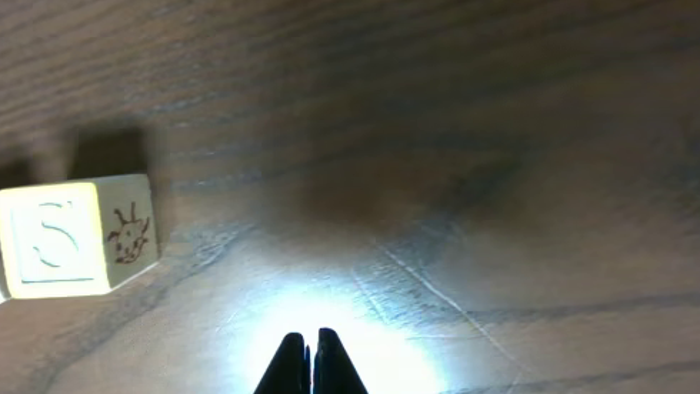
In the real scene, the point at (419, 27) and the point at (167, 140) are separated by 8 cm, point to point.
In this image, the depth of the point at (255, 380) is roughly 15 cm.
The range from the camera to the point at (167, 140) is 14 cm.
